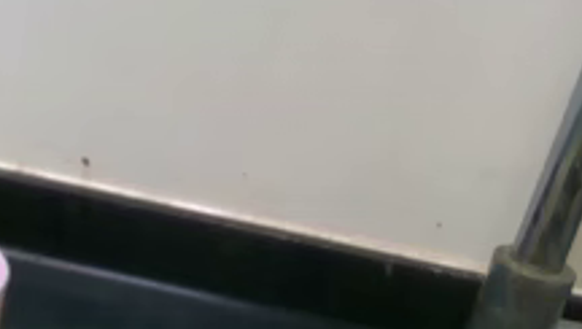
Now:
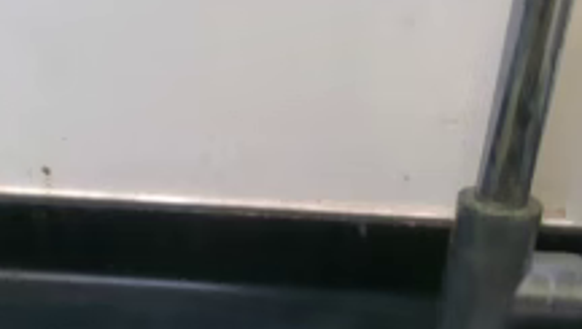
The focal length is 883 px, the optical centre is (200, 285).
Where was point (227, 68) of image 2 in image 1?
[282, 90]
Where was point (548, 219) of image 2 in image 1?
[575, 289]
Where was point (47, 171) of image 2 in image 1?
[86, 162]
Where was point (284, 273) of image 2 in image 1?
[304, 300]
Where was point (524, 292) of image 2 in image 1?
out of view
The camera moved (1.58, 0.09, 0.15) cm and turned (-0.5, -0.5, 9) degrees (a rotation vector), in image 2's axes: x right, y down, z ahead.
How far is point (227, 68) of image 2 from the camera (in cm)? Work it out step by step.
In image 1: (282, 90)
Lens distortion: small
Corrected for the turn = (282, 90) rotated by (0.5, 0.5, -9) degrees = (258, 71)
Shift in x = 258 - 227 = 31 px
Pixels from centre = 258 - 200 = 58 px
Depth = (focal length × move right - pixels from centre × move ahead) / shift = (883 × 1.58 - 58 × 0.15) / 31 = (1395.14 - 8.7) / 31 = 1386.44 / 31 = 44.7 cm
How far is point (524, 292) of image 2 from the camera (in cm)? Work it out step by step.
In image 1: out of view, so can't triangulate
Depth by eye ≈ 38.4 cm
